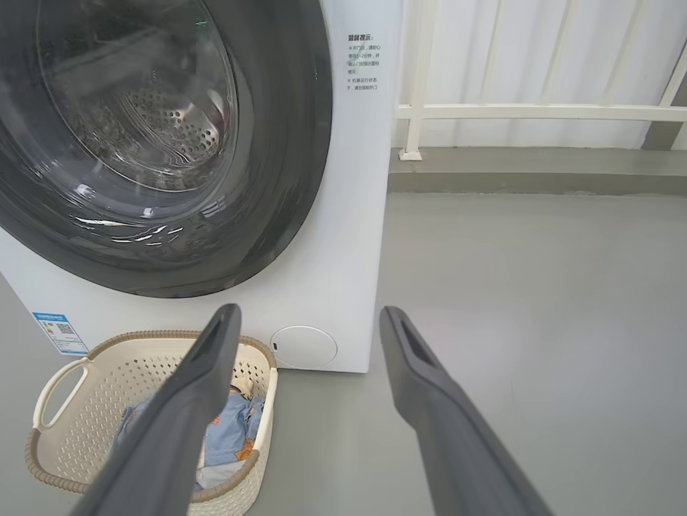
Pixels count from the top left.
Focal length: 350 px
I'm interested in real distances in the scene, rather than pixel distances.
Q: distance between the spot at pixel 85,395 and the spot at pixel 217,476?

21.8 cm

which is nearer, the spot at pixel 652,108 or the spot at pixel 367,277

the spot at pixel 367,277

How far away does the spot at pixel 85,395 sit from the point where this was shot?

44.8 cm

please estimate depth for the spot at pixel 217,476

41.8 cm

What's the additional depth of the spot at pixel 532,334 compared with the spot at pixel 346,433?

17.2 cm

